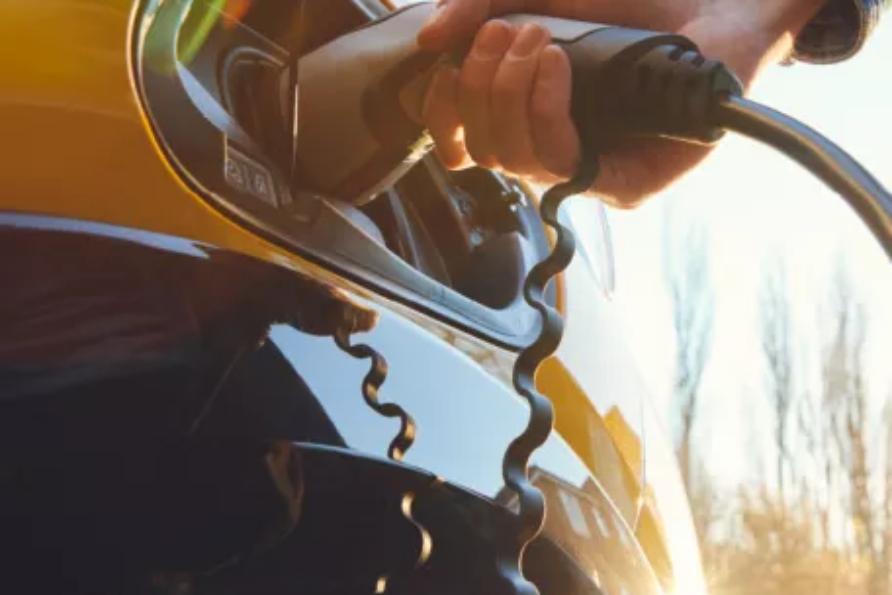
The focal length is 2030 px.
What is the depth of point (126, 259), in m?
0.675
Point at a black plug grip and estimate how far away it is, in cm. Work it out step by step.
Pixel: (644, 87)
Edges: (574, 77), (738, 94)
Size in pixels = √((738 − 574)² + (94 − 77)²) = 165 px
Physical size ≈ 6.6 cm
Distance from the camera = focal length × physical size ÷ size in pixels = 2030 × 6.6 ÷ 165 = 81.2 cm
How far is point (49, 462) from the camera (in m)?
0.650
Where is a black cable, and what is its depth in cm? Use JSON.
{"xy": [300, 32], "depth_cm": 82.1}
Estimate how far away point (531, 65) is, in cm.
83.2
